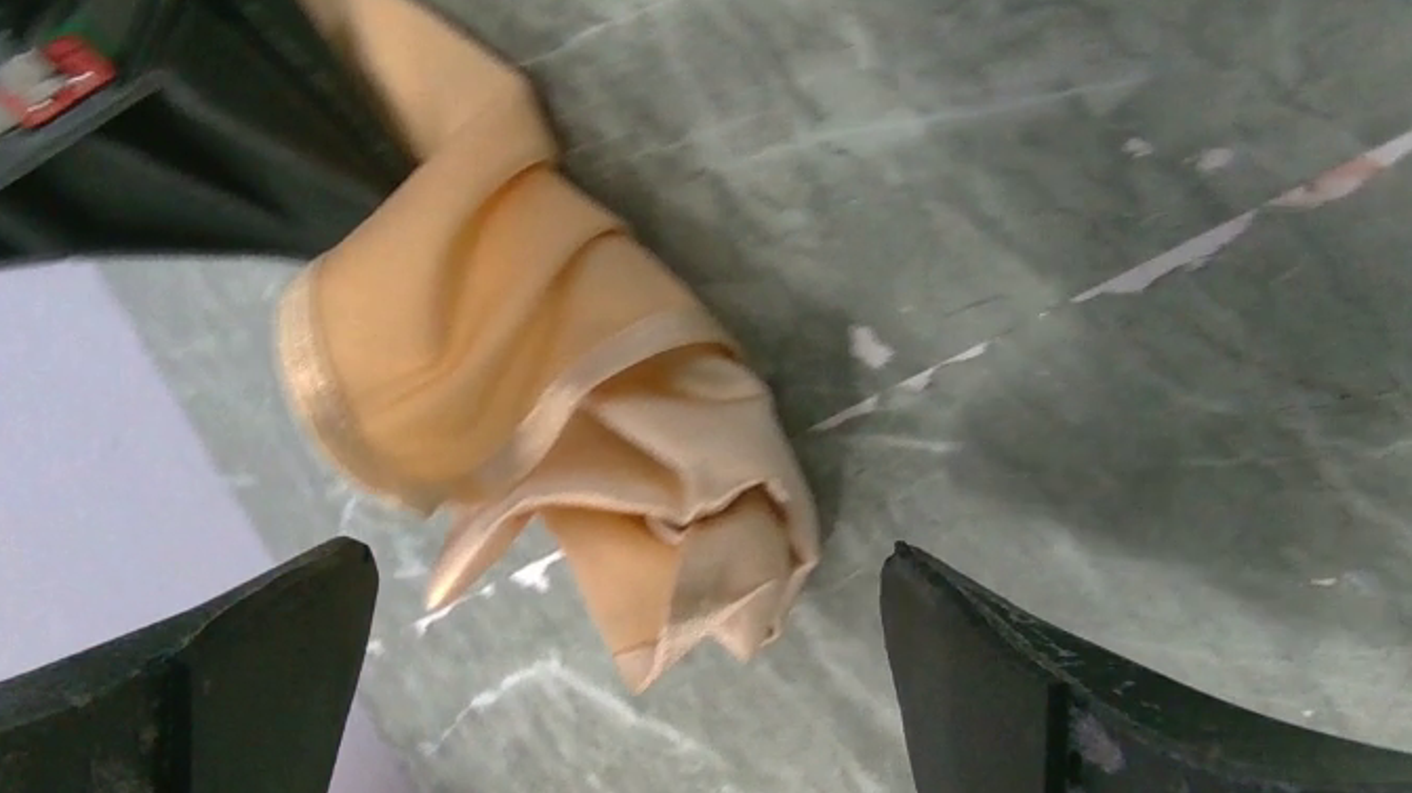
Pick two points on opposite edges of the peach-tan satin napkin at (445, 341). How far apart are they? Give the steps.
True size ≈ 7.2 cm
Opposite edges: (316, 438), (612, 216)
Size in pixels = sqrt((612 - 316)^2 + (438 - 216)^2) = 370 px
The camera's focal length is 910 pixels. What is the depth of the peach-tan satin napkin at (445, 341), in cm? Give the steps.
Depth = focal length * true size / size in pixels = 910 * 7.2 / 370 = 17.7 cm
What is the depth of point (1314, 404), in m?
0.114
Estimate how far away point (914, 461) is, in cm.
16.3
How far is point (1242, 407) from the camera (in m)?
0.120
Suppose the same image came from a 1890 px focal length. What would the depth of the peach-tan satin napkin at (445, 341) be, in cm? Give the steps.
Depth = focal length * true size / size in pixels = 1890 * 7.2 / 370 = 36.8 cm
